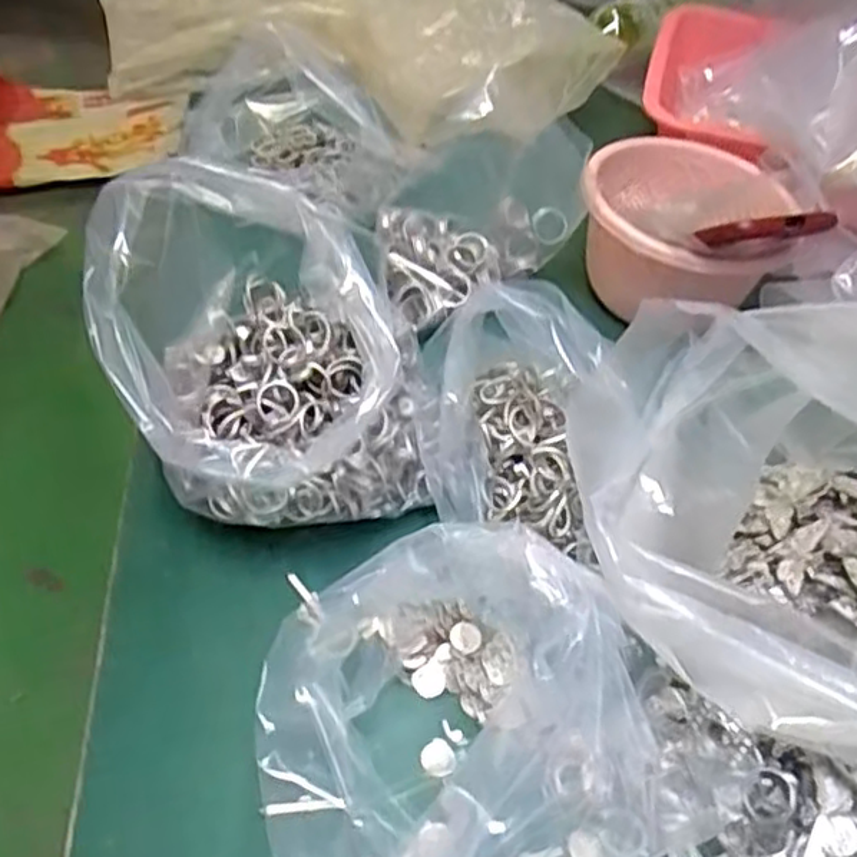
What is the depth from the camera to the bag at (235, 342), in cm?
42.6
